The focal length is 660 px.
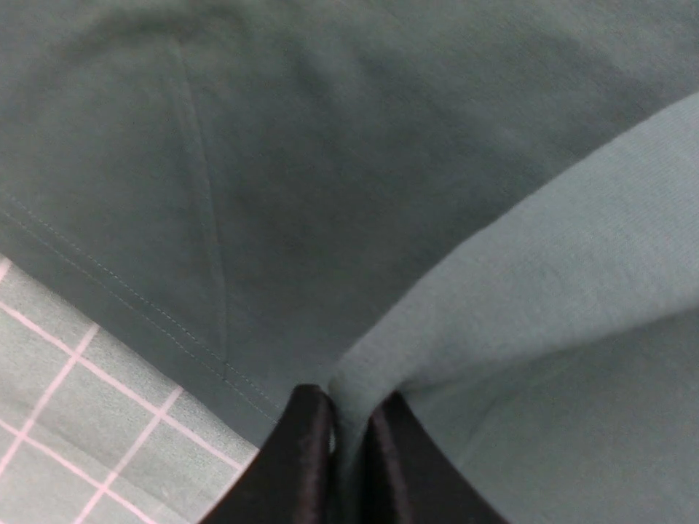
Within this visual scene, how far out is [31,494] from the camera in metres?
0.272

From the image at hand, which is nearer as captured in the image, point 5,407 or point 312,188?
point 312,188

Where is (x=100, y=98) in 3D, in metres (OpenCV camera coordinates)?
(-0.081, -0.054, 0.215)

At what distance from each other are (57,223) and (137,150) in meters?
0.042

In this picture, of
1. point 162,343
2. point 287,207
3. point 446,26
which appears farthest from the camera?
point 162,343

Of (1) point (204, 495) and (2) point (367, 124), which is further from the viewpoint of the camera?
(1) point (204, 495)

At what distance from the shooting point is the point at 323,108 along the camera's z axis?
0.689 ft

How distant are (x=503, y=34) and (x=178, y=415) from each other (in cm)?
17.8

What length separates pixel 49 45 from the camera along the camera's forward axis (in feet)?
0.690

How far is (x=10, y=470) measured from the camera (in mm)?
269

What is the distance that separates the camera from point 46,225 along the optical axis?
9.11 inches

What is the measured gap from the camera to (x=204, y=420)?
253mm

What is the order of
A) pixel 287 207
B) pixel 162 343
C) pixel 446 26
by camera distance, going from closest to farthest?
pixel 446 26 < pixel 287 207 < pixel 162 343

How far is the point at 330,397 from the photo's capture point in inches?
4.34

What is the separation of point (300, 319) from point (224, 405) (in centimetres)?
4.7

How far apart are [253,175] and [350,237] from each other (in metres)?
0.039

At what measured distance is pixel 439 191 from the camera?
217 mm

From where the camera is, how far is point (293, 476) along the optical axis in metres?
0.083

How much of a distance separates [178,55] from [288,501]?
168 mm

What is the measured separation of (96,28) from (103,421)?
0.481 ft

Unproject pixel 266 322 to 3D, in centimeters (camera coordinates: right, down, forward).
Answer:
(-3.0, 2.2, 23.6)

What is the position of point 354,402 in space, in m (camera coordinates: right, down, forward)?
(0.001, 0.024, 0.110)
